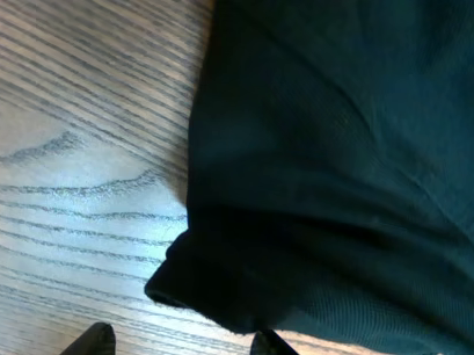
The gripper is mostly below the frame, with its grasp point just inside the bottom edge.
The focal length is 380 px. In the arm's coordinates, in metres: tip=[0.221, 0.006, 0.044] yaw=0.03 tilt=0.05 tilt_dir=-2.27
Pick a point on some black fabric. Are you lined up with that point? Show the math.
Black fabric: at (367, 239)
Going straight down, the gripper lands at: (188, 231)
Error right in the picture ≈ 0.066 m
Error up in the picture ≈ 0.000 m
Picture right, in the arm's axes = (cos(yaw), sin(yaw)) = (cos(0.03), sin(0.03)) = (1.000, 0.030)
Picture up, in the arm's axes = (-sin(yaw), cos(yaw)) = (-0.030, 1.000)
Move = error right · picture right + error up · picture up = 0.066 · (1.000, 0.030) + 0.000 · (-0.030, 1.000) = (0.066, 0.002) m
Goal = tip + move = (0.221, 0.006) + (0.066, 0.002) = (0.287, 0.008) m
Distance to move = √(0.066² + 0.002²) = 0.066 m
Lined up (within 0.02 m)? 0.066 ≥ 0.02, so no
